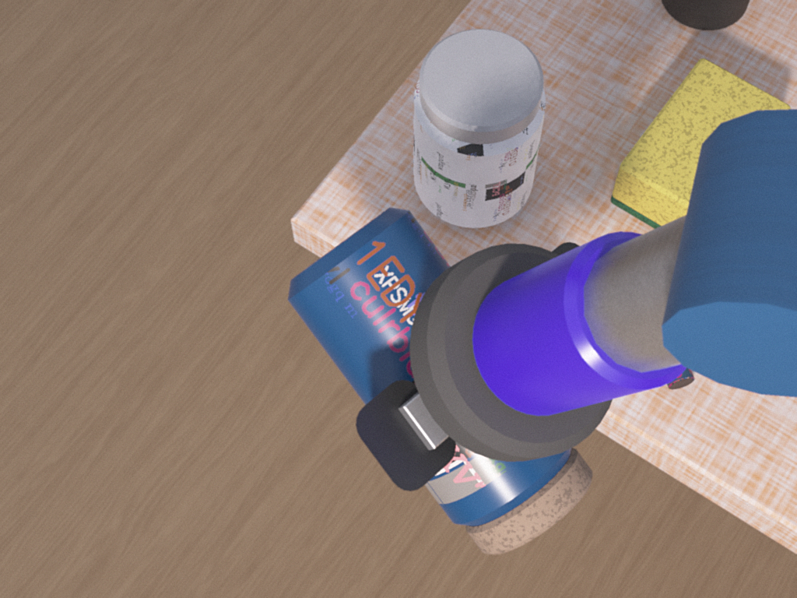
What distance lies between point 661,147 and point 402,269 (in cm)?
22.8

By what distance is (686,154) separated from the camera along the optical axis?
27.03 inches

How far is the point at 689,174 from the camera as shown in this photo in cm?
68.1

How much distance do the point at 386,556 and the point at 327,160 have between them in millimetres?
556

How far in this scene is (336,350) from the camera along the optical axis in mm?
534

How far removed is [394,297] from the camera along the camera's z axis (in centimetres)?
51.9

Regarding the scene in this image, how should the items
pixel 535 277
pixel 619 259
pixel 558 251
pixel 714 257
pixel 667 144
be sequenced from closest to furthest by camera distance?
1. pixel 714 257
2. pixel 619 259
3. pixel 535 277
4. pixel 558 251
5. pixel 667 144

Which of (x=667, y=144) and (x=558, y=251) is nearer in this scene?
(x=558, y=251)

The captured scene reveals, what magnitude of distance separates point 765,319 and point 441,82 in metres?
0.34

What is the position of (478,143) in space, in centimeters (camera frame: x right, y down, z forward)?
(3.9, -7.6, 63.4)

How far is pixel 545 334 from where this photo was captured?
0.42m

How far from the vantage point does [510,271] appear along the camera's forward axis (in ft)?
1.58

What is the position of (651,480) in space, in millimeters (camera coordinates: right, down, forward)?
(308, 221, 1568)

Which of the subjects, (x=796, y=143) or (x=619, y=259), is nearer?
(x=796, y=143)

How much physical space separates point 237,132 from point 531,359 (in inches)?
55.32

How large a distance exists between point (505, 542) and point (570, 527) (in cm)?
103.7

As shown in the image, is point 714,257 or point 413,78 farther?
point 413,78

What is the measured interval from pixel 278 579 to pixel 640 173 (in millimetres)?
967

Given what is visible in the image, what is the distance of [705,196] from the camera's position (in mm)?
345

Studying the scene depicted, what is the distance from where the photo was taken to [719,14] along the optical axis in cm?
75.0

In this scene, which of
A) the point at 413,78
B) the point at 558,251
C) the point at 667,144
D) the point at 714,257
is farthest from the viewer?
the point at 413,78

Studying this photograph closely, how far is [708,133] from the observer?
2.270ft

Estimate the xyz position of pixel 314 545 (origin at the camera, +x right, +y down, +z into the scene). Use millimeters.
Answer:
(-101, 294, 1538)
